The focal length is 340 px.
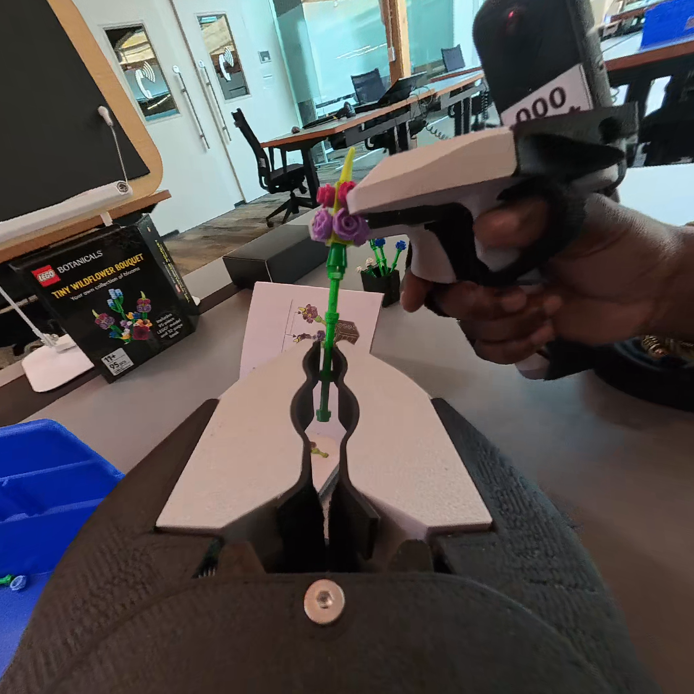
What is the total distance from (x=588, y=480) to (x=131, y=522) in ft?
0.674

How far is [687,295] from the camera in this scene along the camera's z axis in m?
0.168

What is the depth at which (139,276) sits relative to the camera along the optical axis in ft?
1.173

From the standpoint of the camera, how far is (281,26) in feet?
15.785

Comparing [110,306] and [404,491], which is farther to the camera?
[110,306]

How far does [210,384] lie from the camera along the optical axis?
0.317m

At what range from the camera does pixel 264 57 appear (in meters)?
4.805

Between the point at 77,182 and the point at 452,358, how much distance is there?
458 millimetres

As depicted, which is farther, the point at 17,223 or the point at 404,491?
the point at 17,223

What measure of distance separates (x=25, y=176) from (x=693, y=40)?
1725 millimetres

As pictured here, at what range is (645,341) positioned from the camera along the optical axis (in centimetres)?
22.8

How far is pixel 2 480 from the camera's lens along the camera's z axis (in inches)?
5.87

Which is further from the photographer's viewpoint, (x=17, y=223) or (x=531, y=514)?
(x=17, y=223)

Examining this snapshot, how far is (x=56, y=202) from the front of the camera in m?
0.373

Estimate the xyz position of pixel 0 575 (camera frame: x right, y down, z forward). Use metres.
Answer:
(-0.212, 0.141, 0.185)

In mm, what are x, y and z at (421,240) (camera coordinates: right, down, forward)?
(33, -47, 159)

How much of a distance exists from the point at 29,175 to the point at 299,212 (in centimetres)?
356.1
